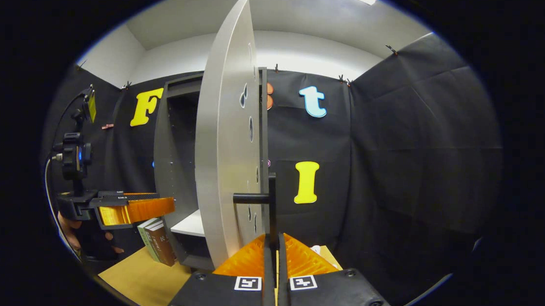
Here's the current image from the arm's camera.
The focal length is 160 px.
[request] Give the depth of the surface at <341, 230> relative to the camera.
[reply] Approx. 38.5 inches.
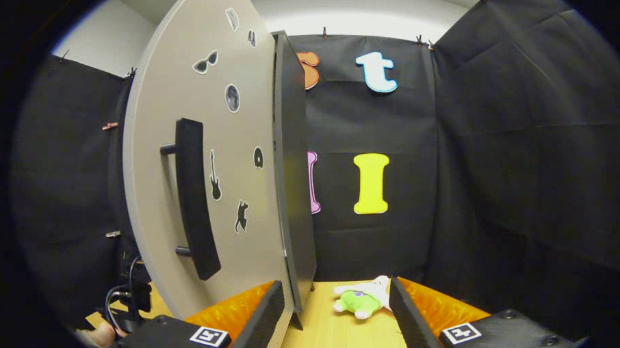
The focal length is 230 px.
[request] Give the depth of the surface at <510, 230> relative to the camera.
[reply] Approx. 17.8 inches.
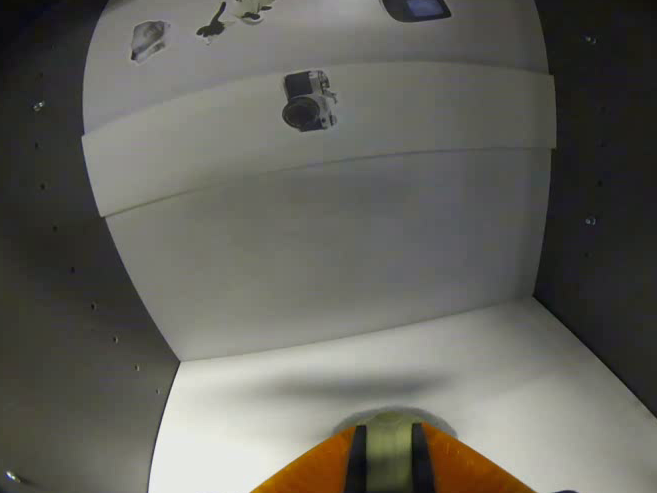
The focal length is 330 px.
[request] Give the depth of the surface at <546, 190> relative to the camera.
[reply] Approx. 8.5 inches.
